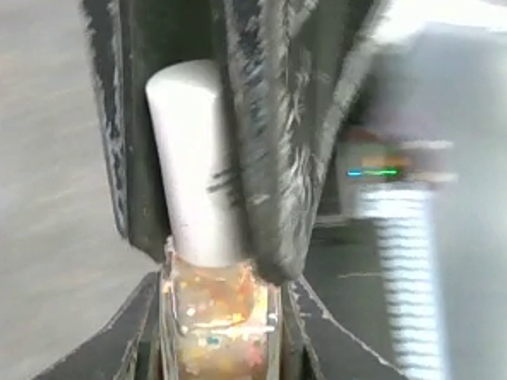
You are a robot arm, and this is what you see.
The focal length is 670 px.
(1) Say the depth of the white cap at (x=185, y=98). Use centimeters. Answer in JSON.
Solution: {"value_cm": 9.4}
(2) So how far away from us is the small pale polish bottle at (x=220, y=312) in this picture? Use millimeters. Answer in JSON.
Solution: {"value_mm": 110}
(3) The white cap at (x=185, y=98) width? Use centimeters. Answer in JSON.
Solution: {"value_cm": 1.1}
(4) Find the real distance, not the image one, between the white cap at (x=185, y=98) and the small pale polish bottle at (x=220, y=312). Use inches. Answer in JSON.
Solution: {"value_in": 1.4}
